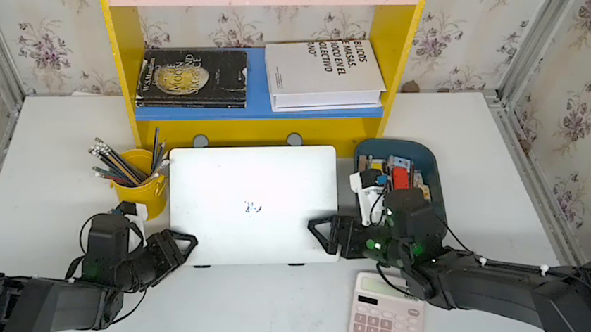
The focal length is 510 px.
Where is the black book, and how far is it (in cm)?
(218, 79), 103.6 cm
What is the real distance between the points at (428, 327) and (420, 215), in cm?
27.2
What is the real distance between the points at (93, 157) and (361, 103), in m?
0.52
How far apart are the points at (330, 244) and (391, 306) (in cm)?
17.1
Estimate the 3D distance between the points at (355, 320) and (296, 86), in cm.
43.5
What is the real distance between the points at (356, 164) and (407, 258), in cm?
33.6
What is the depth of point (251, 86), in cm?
105.1
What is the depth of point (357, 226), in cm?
81.8
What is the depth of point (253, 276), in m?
0.94
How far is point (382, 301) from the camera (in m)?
0.88
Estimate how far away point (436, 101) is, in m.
1.25
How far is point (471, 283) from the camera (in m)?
0.62
